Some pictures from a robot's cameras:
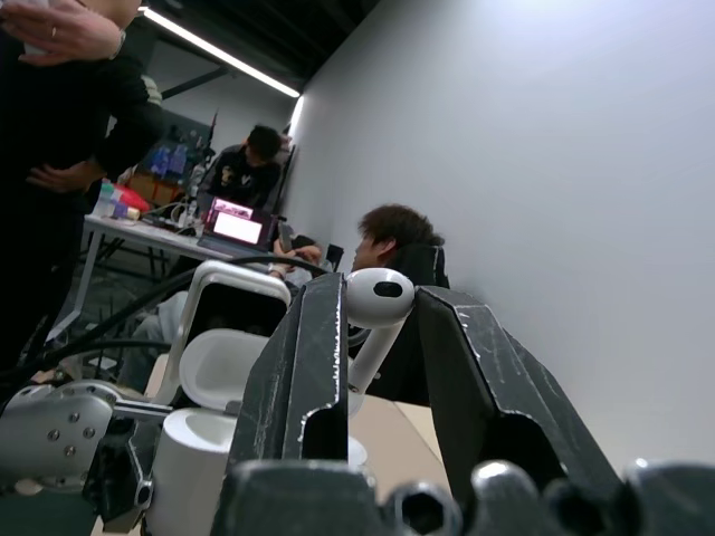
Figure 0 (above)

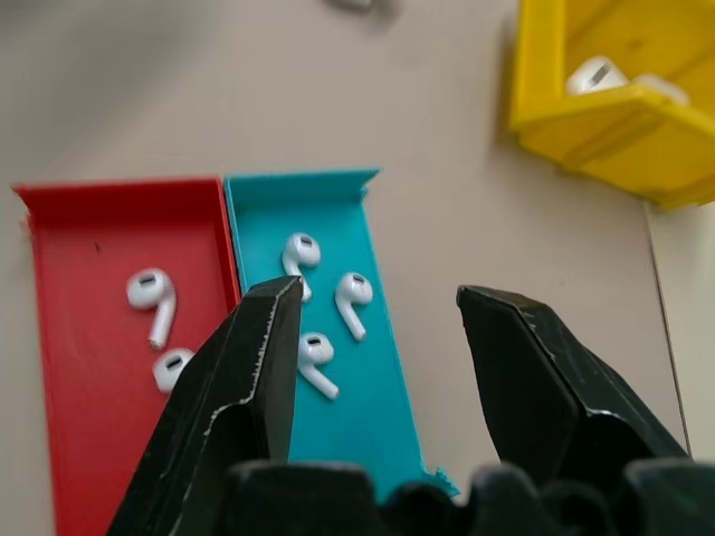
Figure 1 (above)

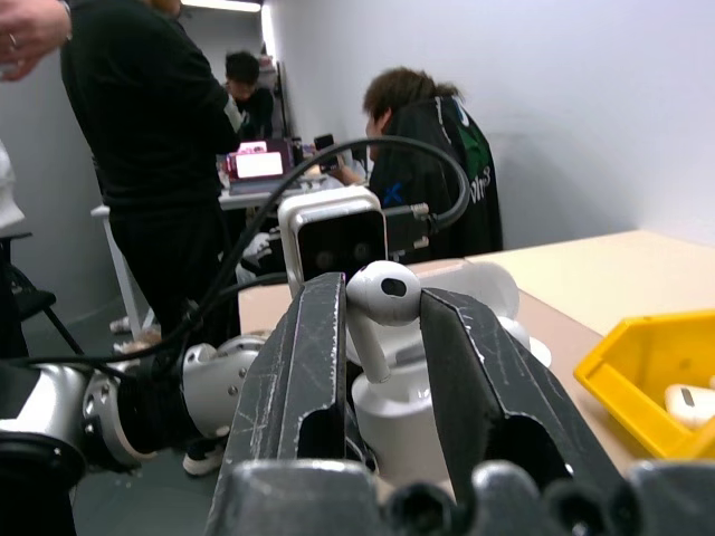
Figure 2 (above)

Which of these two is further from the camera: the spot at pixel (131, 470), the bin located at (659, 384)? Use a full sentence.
Of the two, the spot at pixel (131, 470) and the bin located at (659, 384), the farther is the bin located at (659, 384).
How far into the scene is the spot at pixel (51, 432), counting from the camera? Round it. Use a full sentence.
As far as I can tell, the spot at pixel (51, 432) is 24 centimeters from the camera.
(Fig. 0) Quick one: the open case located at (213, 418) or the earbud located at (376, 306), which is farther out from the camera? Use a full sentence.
Measured from the camera, the farther of the earbud located at (376, 306) and the open case located at (213, 418) is the open case.
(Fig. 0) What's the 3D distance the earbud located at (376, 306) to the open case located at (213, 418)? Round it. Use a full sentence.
The distance of the earbud located at (376, 306) from the open case located at (213, 418) is about 10 centimeters.
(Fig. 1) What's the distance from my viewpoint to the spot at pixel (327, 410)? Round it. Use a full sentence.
The distance from the camera to the spot at pixel (327, 410) comes out to 20 centimeters.
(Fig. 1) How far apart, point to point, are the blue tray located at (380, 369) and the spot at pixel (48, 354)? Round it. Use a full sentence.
In the real scene, the blue tray located at (380, 369) and the spot at pixel (48, 354) are separated by 14 centimeters, point to point.
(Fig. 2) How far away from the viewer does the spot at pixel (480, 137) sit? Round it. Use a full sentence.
The depth of the spot at pixel (480, 137) is 109 centimeters.
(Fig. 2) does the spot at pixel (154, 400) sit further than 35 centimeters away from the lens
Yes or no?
no
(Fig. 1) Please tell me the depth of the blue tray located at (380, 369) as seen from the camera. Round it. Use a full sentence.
As far as I can tell, the blue tray located at (380, 369) is 21 centimeters from the camera.
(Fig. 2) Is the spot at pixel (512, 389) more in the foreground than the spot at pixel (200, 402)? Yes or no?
yes
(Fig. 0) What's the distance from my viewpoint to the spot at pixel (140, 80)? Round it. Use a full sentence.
The spot at pixel (140, 80) appears at a camera distance of 94 centimeters.
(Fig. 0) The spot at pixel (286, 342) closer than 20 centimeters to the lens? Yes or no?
yes
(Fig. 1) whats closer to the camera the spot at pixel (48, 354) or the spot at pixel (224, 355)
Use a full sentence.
Between the spot at pixel (48, 354) and the spot at pixel (224, 355), the one closer to the camera is the spot at pixel (224, 355).
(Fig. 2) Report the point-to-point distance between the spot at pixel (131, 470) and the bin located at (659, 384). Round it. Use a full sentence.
Taking depth into account, the spot at pixel (131, 470) and the bin located at (659, 384) are 40 centimeters apart.
